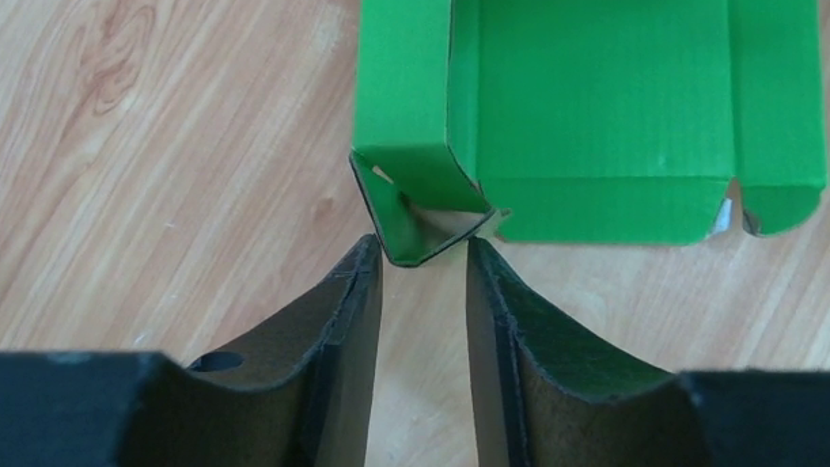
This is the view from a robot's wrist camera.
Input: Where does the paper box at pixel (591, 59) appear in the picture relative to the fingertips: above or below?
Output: above
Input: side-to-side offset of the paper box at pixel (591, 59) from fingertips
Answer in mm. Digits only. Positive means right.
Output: 56
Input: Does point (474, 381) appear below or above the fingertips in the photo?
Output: below
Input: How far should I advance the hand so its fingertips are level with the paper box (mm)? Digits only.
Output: 74
